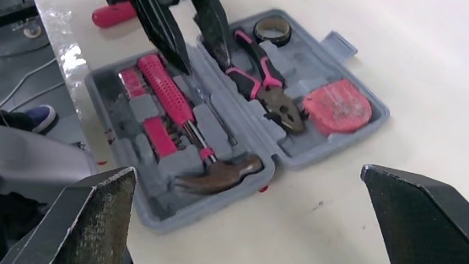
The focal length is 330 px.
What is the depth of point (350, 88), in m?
0.33
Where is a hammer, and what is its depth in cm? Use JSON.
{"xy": [222, 175], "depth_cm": 27.2}
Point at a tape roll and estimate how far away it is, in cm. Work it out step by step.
Location: (274, 29)
Edge pixels: (254, 32), (291, 32)
Span in pixels = 291 − 254 = 37 px
Physical span ≈ 4.2 cm
Distance = focal length × physical span / span in pixels = 330 × 4.2 / 37 = 37.5 cm
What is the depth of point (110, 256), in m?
0.08
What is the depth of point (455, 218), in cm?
6.5
